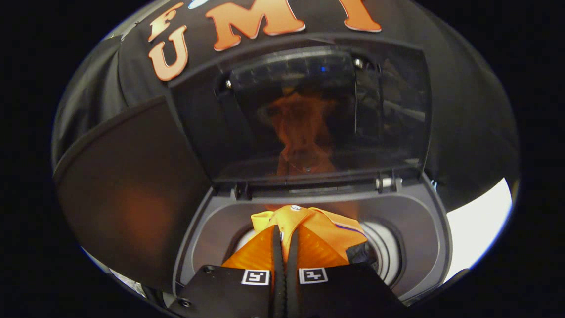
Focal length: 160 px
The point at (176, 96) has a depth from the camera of 622 mm.
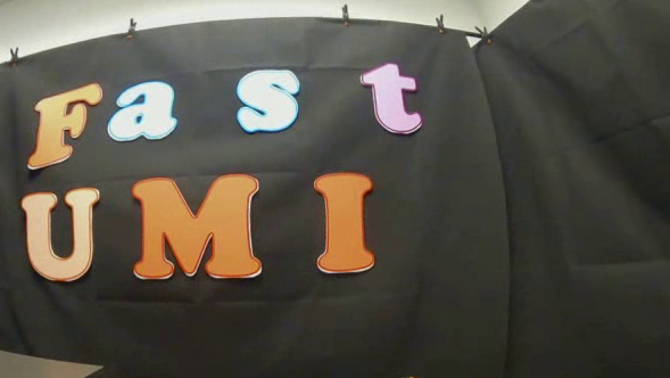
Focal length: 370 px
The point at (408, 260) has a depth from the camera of 1063 mm.
